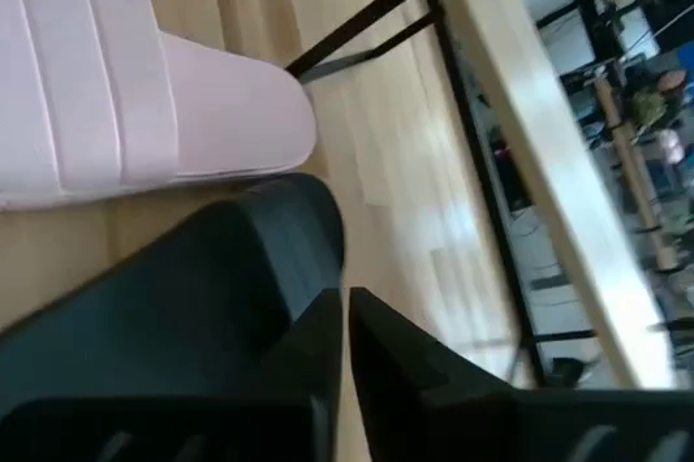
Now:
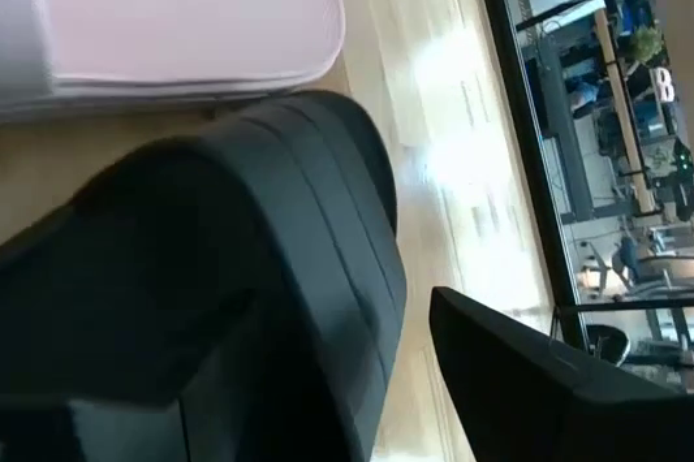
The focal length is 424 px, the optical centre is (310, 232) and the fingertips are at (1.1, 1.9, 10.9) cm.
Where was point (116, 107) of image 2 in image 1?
[189, 186]
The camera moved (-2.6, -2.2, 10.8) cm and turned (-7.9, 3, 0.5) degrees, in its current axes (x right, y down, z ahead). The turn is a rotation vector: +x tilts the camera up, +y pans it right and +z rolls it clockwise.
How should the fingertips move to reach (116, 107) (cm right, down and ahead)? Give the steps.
Match in image 1: (189, 186)
Lens distortion: small
Corrected for the turn = (189, 186) rotated by (7.9, -3, -0.5) degrees = (161, 125)
Parallax in x = 161 - 116 = 45 px
Pixels from centre = 161 - 310 = -149 px
Depth = (focal length * move right - pixels from centre * move ahead) / parallax = (424 * (-2.6) - (-149) * 10.8) / 45 = (-1102.4 - (-1609.2)) / 45 = 506.8 / 45 = 11.3 cm
Right of the camera = (x - centre x) * depth / focal length = (116 - 310) * 11.3 / 424 = -5.2 cm
Down from the camera = (y - centre y) * depth / focal length = (107 - 232) * 11.3 / 424 = -3.3 cm
Offset = (right, down, depth) - fingertips = (-5.2, -3.3, 11.3) - (1.1, 1.9, 10.9) = (-6.3, -5.2, 0.4) cm
Between the fingers? no
